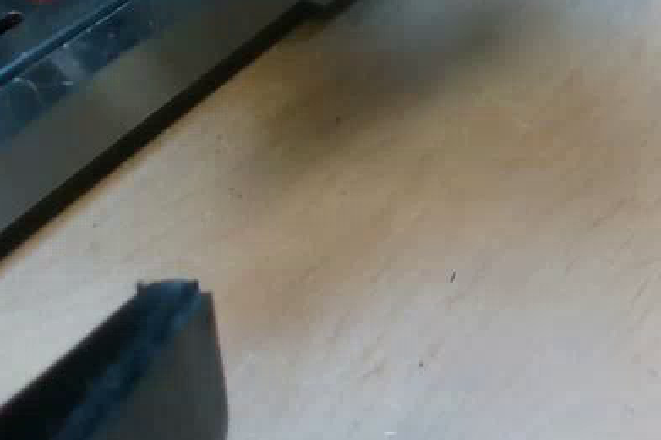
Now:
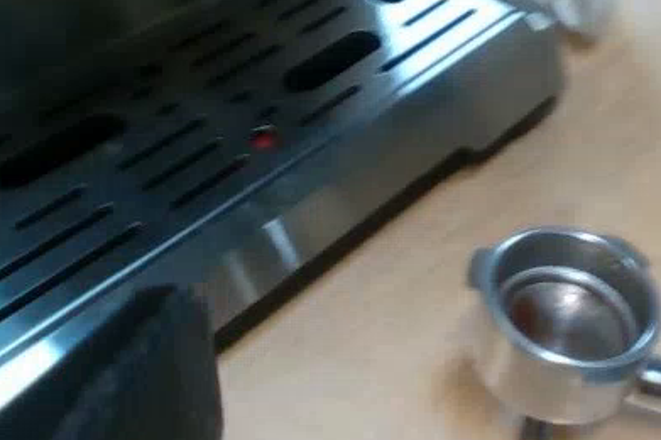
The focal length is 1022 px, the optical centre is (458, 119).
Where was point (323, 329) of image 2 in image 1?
[130, 226]
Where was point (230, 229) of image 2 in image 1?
[1, 110]
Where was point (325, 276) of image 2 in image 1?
[132, 159]
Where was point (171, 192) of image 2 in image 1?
out of view
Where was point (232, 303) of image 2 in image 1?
[5, 205]
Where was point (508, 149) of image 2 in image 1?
[356, 2]
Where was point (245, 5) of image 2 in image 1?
out of view
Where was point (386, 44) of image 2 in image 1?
out of view
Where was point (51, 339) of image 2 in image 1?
out of view
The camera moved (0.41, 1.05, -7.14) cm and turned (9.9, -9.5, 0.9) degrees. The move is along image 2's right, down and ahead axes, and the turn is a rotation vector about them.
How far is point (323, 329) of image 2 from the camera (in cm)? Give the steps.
Match in image 1: (130, 226)
Lens distortion: small
With the camera's turn undone = (130, 226) rotated by (-9.9, 9.5, -0.9) degrees = (305, 406)
Parallax in y = 406 - 329 = 77 px
Pixels from centre = 406 - 119 = 287 px
Depth = (focal length * move down - pixels from centre * move ahead) / parallax = (1022 * 1.05 - 287 * (-7.14)) / 77 = (1073.1 - (-2049.18)) / 77 = 3122.28 / 77 = 40.5 cm
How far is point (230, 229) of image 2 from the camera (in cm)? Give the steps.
Match in image 1: (1, 110)
Lens distortion: small
With the camera's turn undone = (1, 110) rotated by (-9.9, 9.5, -0.9) degrees = (189, 290)
Parallax in y = 290 - 229 = 61 px
Pixels from centre = 290 - 119 = 171 px
Depth = (focal length * move down - pixels from centre * move ahead) / parallax = (1022 * 1.05 - 171 * (-7.14)) / 61 = (1073.1 - (-1220.94)) / 61 = 2294.04 / 61 = 37.6 cm
